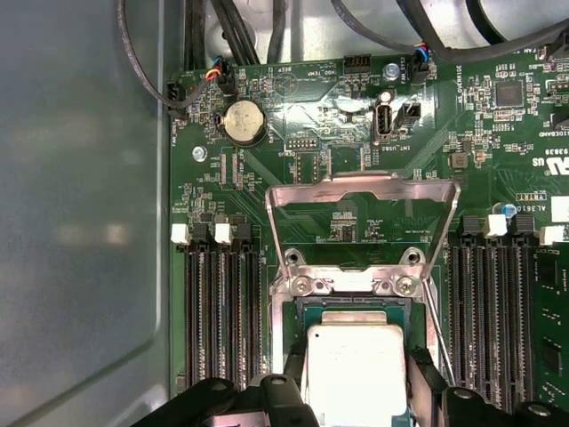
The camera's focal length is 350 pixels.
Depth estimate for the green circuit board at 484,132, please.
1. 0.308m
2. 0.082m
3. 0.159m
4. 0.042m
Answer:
3. 0.159m
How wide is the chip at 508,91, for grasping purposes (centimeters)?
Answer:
1.2cm
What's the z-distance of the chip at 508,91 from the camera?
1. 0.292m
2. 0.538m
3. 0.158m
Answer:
3. 0.158m
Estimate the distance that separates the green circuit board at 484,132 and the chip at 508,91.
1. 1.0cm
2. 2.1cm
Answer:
2. 2.1cm
